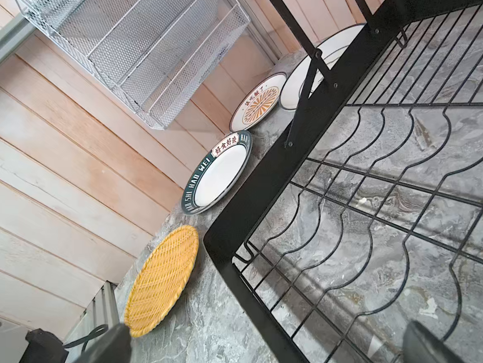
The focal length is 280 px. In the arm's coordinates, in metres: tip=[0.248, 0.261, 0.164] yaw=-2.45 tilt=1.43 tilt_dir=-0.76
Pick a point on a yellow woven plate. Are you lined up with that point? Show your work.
Yellow woven plate: at (161, 281)
Where the gripper would land if lowered straight down: below the picture
Error right in the picture ≈ -0.338 m
Error up in the picture ≈ 0.237 m
Picture right, in the arm's axes = (cos(yaw), sin(yaw)) = (cos(-2.45), sin(-2.45)) = (-0.770, -0.638)
Picture up, in the arm's axes = (-sin(yaw), cos(yaw)) = (0.638, -0.770)
Move = error right * picture right + error up * picture up = -0.338 * (-0.770, -0.638) + 0.237 * (0.638, -0.770) = (0.411, 0.033) m
Goal = tip + move = (0.248, 0.261) + (0.411, 0.033) = (0.659, 0.294) m
Distance to move = sqrt(0.411^2 + 0.033^2) = 0.412 m
Lined up (within 0.02 m)? 0.412 >= 0.02, so no
